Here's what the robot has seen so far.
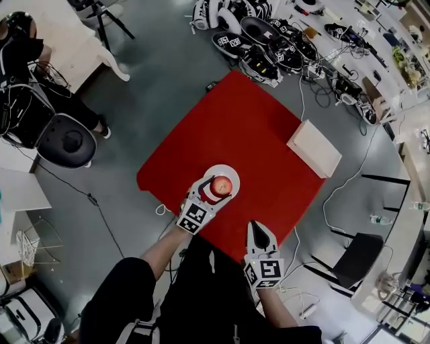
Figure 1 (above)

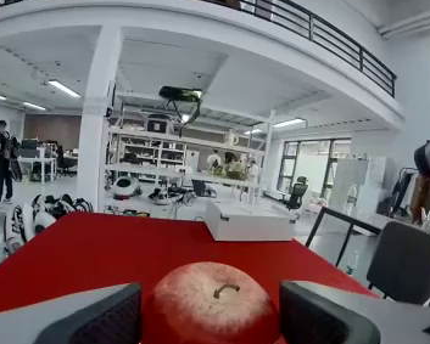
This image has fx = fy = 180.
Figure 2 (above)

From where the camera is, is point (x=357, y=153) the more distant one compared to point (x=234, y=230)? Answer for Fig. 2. yes
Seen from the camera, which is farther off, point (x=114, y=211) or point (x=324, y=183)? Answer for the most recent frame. point (x=324, y=183)
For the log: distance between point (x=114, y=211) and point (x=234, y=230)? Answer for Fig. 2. 2.63 m
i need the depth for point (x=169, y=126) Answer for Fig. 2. 2.24 m
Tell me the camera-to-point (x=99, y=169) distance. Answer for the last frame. 1.90 m
